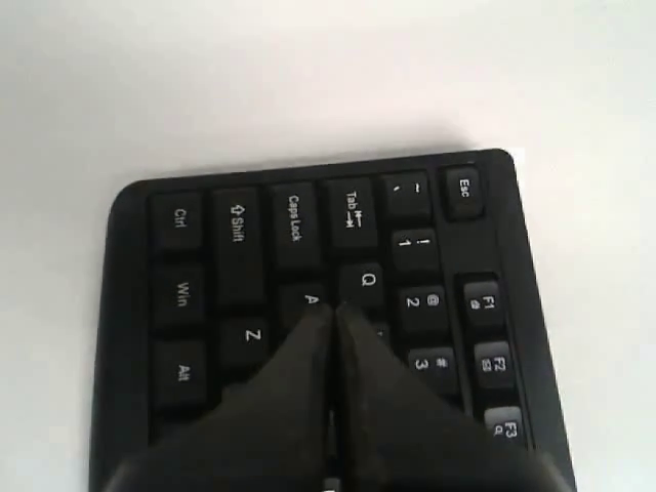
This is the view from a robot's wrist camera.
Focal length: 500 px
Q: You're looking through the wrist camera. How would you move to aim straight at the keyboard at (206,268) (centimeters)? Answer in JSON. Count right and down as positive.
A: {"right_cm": -4.0, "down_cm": -0.4}
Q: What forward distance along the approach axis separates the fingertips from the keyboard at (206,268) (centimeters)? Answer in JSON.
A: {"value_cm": 4.7}
